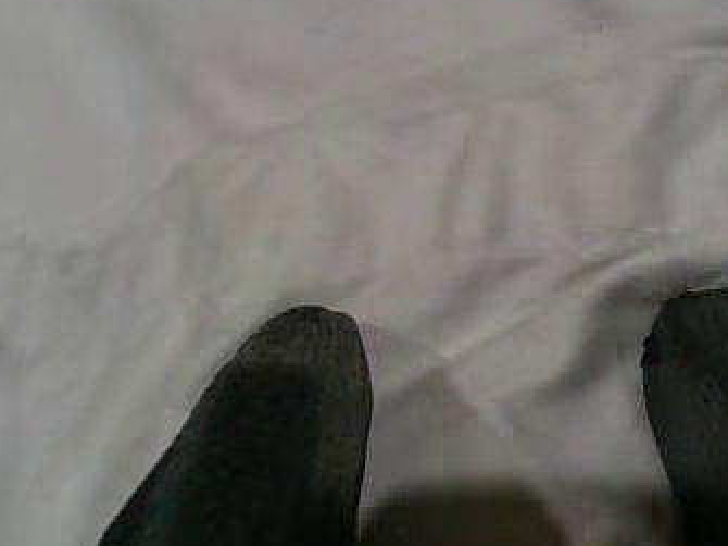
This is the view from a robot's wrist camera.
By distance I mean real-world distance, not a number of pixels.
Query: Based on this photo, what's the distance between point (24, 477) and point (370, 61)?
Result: Best guess: 7.6cm.
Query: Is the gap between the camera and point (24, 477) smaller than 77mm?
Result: no
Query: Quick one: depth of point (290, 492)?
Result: 7.0cm from the camera.
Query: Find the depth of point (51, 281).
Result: Estimated at 13.6cm.
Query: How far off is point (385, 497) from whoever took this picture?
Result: Around 10.1cm.
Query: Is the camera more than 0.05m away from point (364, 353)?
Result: yes
